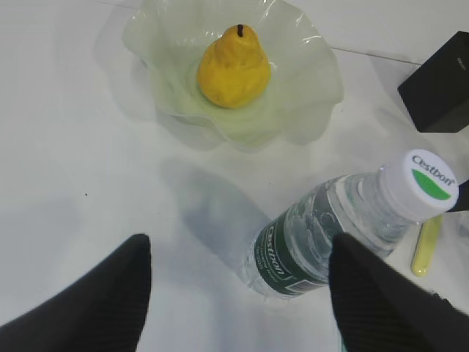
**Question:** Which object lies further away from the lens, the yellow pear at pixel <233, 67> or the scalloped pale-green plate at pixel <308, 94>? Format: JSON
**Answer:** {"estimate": "scalloped pale-green plate"}

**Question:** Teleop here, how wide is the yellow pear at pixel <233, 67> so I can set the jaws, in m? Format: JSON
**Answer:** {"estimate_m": 0.070}

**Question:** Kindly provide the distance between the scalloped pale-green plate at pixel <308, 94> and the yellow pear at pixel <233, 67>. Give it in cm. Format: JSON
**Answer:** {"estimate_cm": 10.9}

